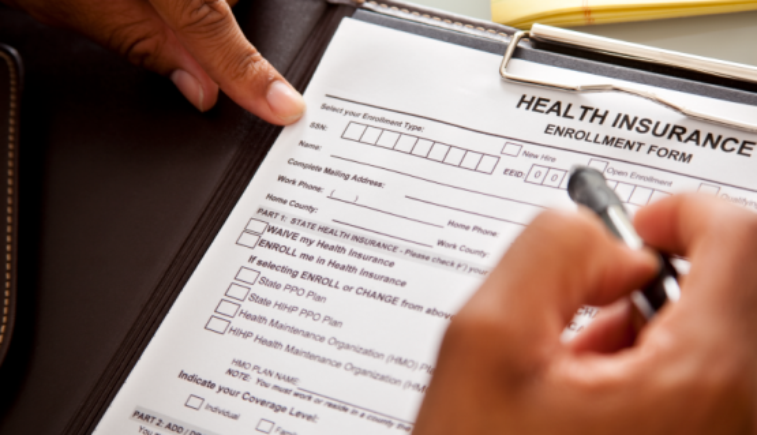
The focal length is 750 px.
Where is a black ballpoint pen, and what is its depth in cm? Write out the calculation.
Location: (624, 229)
Edges: (577, 167), (666, 302)
Size in the image = sqrt((666 - 577)^2 + (302 - 167)^2) = 162 px
Real size ≈ 5.8 cm
Distance = focal length * real size / size in the image = 750 * 5.8 / 162 = 26.9 cm
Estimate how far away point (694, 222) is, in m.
0.241
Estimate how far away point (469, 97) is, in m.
0.389
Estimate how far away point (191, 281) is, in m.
0.366
